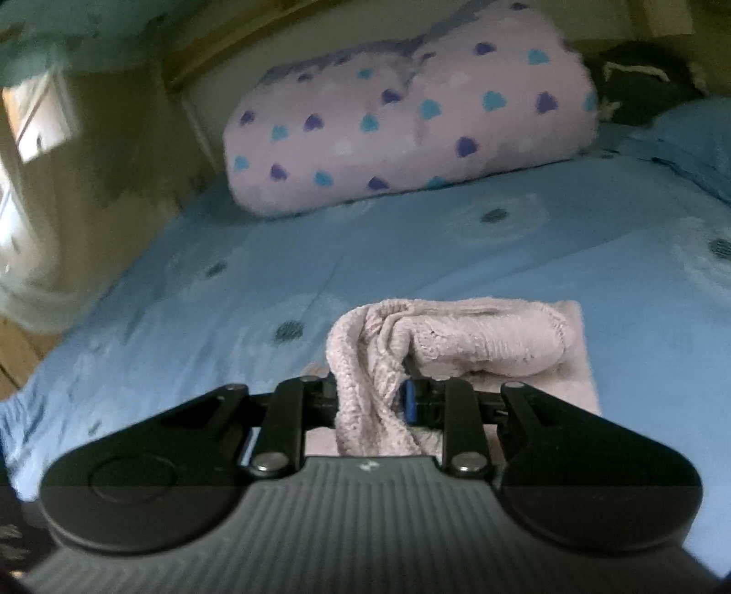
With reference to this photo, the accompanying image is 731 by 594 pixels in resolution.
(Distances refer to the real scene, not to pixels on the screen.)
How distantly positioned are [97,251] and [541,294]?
1.158 metres

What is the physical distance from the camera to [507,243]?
0.444 m

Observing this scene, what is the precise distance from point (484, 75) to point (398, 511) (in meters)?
0.674

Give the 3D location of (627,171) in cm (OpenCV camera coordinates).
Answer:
(49.6, -22.0, 49.3)

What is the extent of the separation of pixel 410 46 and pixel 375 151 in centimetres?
32.9

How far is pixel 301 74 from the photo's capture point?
709mm

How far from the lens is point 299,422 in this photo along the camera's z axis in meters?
0.073

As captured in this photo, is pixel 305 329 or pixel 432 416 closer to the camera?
pixel 432 416

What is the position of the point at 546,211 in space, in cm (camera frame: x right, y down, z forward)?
(27.6, -11.6, 48.0)

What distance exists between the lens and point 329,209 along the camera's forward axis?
30.84 inches

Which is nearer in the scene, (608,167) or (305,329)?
(305,329)

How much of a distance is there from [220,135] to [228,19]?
0.537 metres

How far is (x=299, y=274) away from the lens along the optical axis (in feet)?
1.866

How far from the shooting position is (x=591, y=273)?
0.324 metres

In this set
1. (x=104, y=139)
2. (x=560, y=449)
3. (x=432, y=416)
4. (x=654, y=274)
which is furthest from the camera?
(x=104, y=139)

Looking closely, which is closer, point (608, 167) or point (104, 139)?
point (608, 167)

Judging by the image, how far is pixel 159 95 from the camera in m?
1.051

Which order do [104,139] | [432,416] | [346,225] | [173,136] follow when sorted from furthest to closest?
[173,136]
[104,139]
[346,225]
[432,416]

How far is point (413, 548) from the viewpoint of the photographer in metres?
0.037

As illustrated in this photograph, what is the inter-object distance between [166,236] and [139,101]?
0.575 m

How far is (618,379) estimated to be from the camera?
219mm

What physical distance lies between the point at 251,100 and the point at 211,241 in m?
0.434

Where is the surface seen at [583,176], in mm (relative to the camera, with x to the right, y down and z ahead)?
(398, -203, 526)
